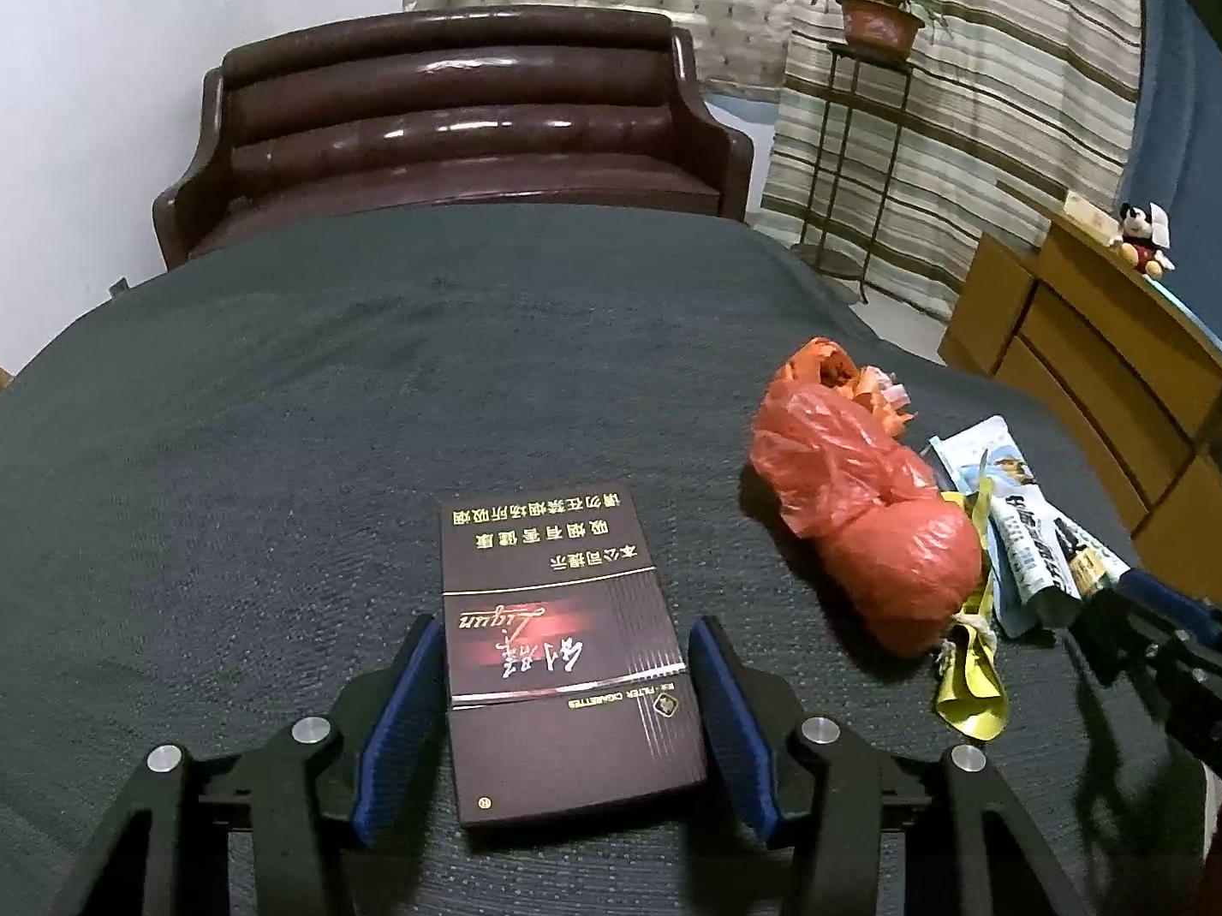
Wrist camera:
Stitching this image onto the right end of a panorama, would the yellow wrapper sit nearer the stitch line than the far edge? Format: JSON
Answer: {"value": "no"}
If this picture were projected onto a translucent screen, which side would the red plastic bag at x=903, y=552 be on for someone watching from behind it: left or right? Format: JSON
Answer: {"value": "left"}
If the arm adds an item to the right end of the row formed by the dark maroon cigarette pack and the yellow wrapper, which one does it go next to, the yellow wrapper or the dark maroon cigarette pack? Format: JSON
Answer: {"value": "the yellow wrapper"}
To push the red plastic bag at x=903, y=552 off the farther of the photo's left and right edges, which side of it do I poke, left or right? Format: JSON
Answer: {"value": "right"}
